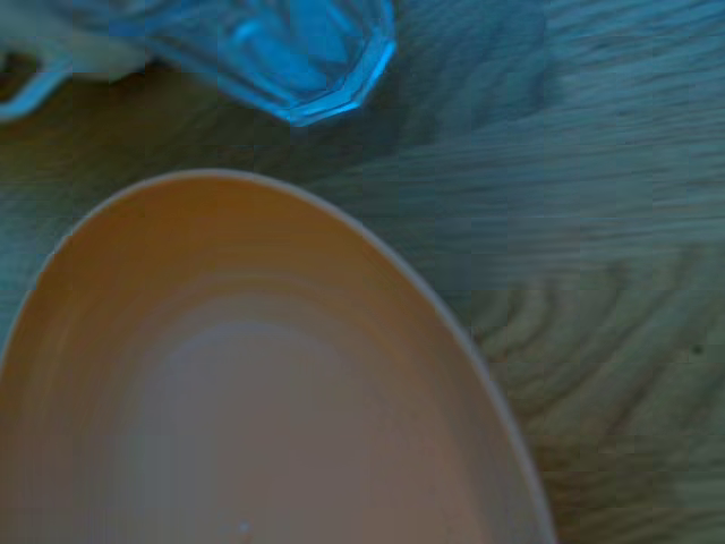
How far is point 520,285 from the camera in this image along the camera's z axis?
0.632ft

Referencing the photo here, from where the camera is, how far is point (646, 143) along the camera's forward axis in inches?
7.28

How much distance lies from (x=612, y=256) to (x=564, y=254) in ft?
0.040

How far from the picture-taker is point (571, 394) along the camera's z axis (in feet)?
0.603

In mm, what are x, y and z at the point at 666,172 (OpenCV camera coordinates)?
(78, -27, 182)

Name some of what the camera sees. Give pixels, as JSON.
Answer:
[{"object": "clear glass", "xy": [284, 58]}]

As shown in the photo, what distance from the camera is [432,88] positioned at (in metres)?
0.211

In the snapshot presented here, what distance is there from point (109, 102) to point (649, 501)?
0.236 metres

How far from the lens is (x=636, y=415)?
177mm

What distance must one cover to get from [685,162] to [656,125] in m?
0.013

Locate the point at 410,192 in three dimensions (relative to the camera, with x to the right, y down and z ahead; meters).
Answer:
(0.012, -0.026, 0.209)

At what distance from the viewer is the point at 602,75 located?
0.633ft

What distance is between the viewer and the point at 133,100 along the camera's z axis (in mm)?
266

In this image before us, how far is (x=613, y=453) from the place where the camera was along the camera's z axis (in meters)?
0.178

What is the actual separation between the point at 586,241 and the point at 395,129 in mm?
68
